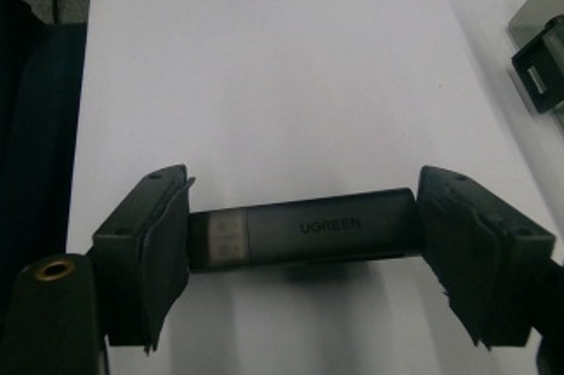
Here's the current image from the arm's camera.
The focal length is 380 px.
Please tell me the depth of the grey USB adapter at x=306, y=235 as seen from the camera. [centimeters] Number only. 8.7
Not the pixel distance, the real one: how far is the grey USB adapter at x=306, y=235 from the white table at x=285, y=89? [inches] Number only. 2.9
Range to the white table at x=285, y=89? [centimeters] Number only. 14.5
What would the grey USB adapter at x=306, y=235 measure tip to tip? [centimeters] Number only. 5.3
